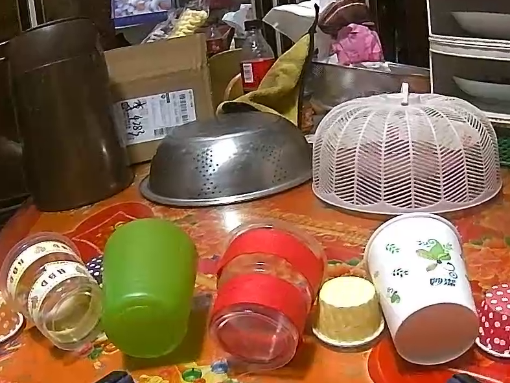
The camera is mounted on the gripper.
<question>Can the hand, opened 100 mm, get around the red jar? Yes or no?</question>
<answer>Yes</answer>
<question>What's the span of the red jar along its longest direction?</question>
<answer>92 mm</answer>
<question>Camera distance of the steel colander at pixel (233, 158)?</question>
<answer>569 mm</answer>
